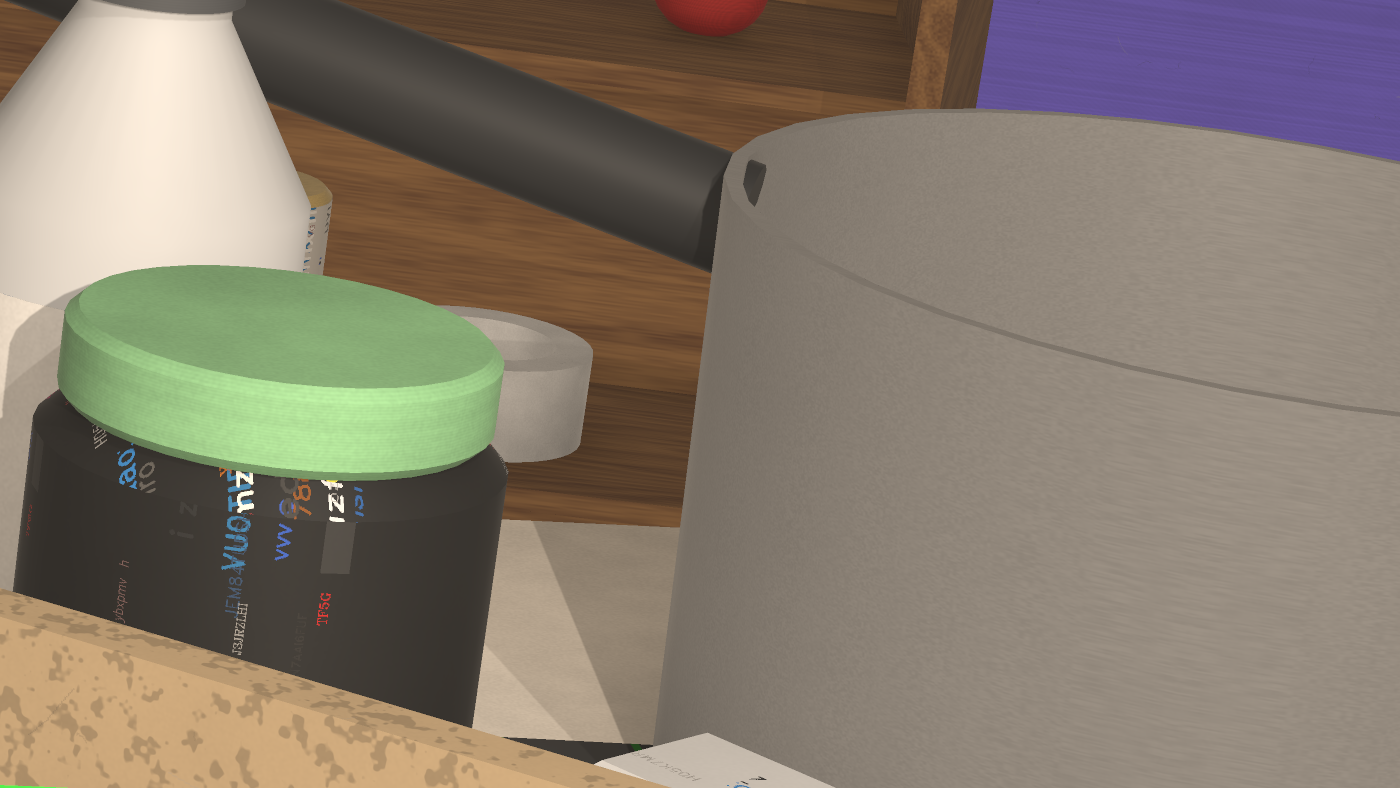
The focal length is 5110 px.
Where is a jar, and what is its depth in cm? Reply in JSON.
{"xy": [274, 477], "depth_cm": 78.6}
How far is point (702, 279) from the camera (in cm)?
272.9
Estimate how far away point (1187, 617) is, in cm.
82.8
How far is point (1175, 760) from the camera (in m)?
0.83
